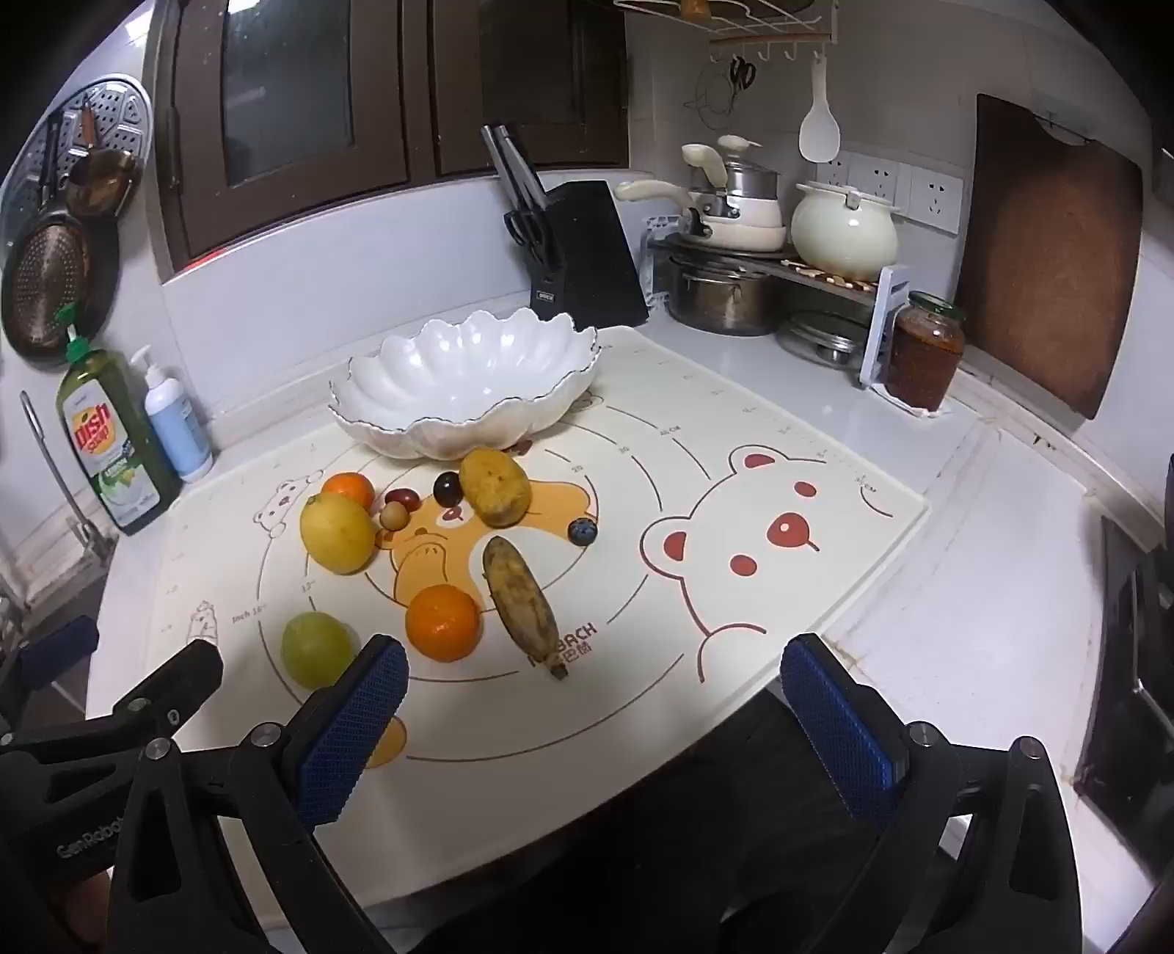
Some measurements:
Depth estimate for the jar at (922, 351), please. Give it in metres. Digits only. 0.425
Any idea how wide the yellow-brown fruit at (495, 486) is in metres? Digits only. 0.047
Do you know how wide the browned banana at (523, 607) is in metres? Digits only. 0.028
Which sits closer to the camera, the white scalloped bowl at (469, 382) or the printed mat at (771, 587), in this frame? printed mat
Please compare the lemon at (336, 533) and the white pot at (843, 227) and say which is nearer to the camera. lemon
